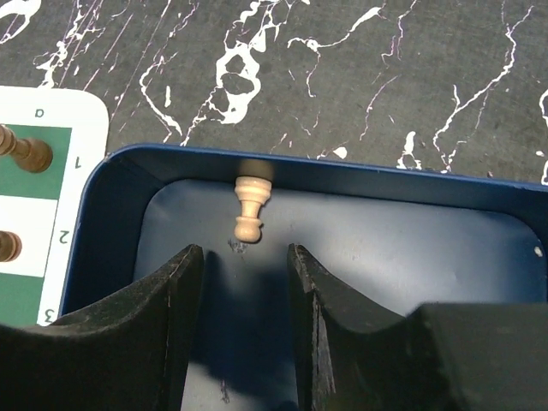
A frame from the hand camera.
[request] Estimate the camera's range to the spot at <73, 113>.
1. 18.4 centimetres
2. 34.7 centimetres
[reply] 1. 18.4 centimetres
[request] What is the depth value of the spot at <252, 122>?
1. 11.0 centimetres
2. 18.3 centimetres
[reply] 2. 18.3 centimetres
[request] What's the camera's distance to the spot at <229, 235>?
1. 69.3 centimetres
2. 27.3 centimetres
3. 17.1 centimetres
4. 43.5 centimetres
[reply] 3. 17.1 centimetres
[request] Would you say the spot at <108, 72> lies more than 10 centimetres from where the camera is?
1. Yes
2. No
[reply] 1. Yes
